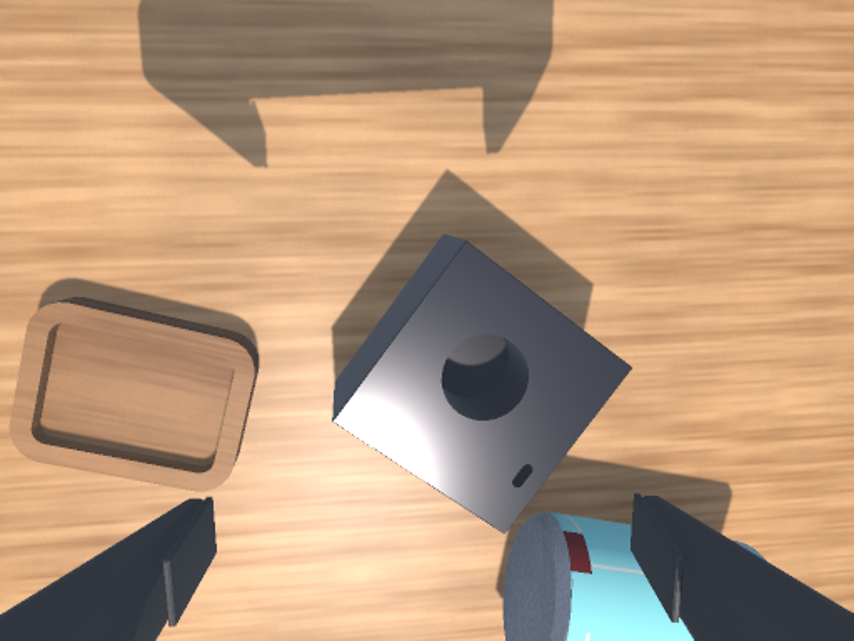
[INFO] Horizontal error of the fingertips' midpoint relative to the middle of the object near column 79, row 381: 10.8 centimetres
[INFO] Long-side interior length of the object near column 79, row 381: 7.6 centimetres
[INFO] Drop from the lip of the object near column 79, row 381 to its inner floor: 0.9 centimetres
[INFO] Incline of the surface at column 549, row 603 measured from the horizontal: 88 deg
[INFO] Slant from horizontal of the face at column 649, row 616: 27 deg
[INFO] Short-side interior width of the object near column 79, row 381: 5.4 centimetres
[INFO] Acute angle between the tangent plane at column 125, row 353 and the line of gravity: 90 deg
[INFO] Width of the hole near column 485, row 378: 3.5 centimetres
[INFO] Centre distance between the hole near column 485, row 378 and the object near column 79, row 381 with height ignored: 14.5 centimetres
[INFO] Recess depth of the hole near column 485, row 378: 3.2 centimetres
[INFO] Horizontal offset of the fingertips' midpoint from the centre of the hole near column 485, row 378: 3.8 centimetres
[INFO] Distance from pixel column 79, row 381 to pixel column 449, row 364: 16.1 centimetres
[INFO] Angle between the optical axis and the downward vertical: 12 deg
